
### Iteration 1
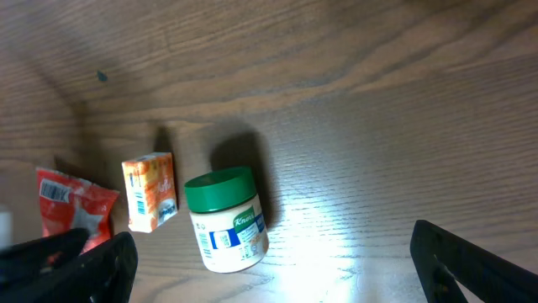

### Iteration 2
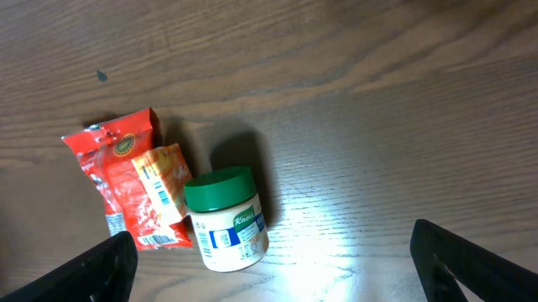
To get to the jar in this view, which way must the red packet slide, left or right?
right
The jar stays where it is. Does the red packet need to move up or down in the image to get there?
down
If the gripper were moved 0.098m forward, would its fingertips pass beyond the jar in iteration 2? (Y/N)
N
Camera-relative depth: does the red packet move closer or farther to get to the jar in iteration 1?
closer
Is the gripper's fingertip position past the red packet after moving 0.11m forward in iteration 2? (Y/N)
N
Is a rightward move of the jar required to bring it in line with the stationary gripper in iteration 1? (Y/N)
Y
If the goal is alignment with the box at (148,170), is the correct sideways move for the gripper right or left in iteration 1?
left
